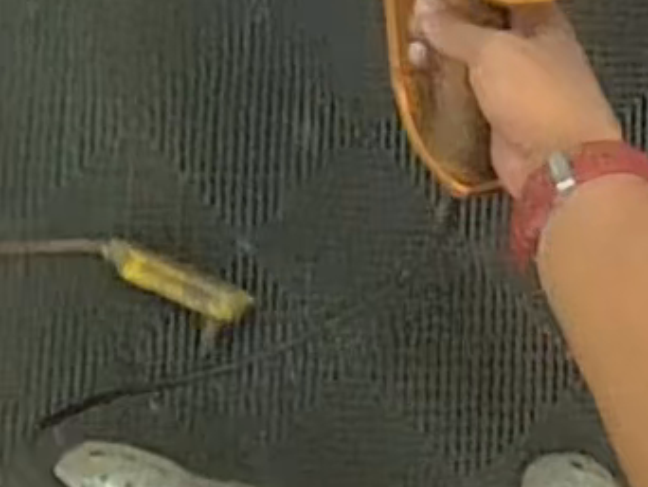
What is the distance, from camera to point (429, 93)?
0.611 meters

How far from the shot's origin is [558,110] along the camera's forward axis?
512 mm

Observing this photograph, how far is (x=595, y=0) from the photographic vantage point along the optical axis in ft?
4.248

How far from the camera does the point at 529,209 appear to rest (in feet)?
1.685

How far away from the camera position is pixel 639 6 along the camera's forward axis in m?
1.309

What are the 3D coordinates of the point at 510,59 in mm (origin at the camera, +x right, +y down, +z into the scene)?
(92, -90, 522)

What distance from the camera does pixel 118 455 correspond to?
1.313 metres

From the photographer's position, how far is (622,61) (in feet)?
4.353

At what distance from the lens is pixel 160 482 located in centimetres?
128.9

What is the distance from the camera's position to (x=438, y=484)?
1422 mm
